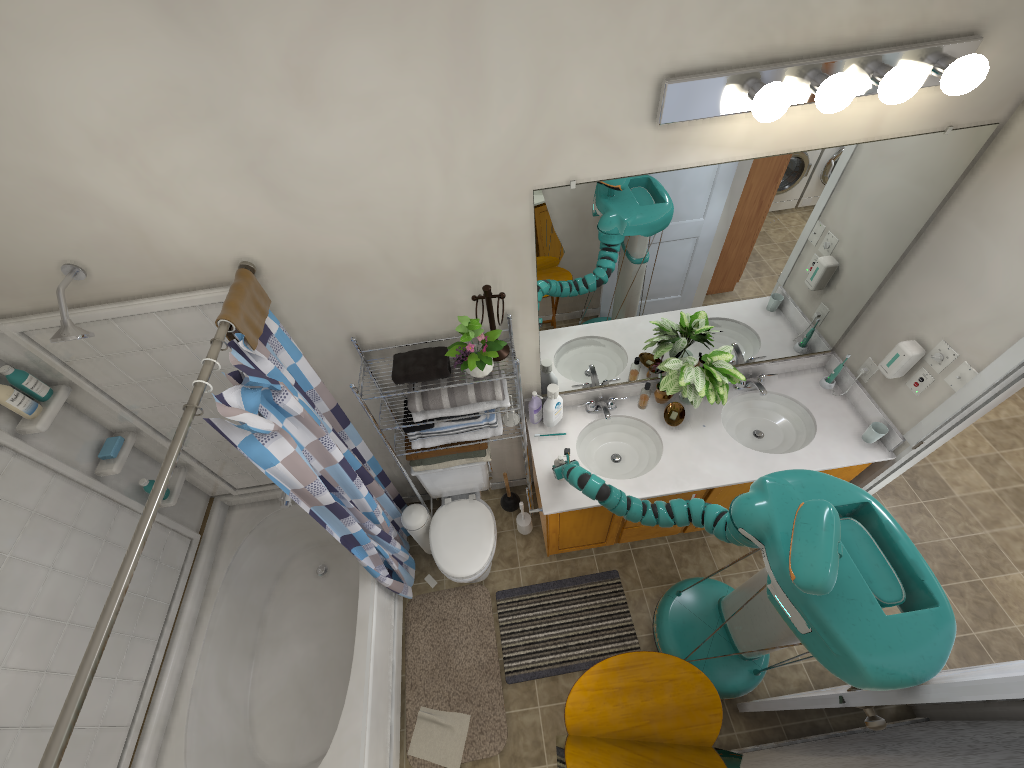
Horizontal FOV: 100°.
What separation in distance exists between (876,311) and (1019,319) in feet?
1.778

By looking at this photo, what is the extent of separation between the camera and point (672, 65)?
1.140 meters

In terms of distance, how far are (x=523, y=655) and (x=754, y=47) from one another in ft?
8.889

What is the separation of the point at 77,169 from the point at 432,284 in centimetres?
98.4

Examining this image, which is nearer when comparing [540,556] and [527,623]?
[527,623]

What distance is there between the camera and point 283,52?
101.4 centimetres

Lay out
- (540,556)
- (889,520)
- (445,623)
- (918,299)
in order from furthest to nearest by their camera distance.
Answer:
(540,556) → (445,623) → (918,299) → (889,520)

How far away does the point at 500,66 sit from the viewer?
3.582 feet

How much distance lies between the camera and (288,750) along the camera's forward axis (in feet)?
7.043

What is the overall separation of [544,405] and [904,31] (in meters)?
1.664

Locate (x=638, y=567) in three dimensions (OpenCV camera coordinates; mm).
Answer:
(755, 1096, 2591)

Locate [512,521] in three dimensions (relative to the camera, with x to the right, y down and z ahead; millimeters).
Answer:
(3, 894, 2822)

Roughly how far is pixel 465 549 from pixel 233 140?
6.459 feet

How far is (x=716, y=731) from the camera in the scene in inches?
63.20

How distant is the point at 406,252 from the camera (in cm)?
146.7

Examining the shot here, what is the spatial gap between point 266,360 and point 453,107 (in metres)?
0.939

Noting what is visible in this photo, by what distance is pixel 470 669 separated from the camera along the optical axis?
7.654 feet

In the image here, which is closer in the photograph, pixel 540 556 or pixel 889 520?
pixel 889 520

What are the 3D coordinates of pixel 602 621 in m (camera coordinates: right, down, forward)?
(0.505, 1.326, 2.423)

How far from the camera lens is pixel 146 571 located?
2.023m

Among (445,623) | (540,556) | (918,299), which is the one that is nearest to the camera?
(918,299)

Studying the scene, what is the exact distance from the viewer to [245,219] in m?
1.308

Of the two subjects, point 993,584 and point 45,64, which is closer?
point 45,64
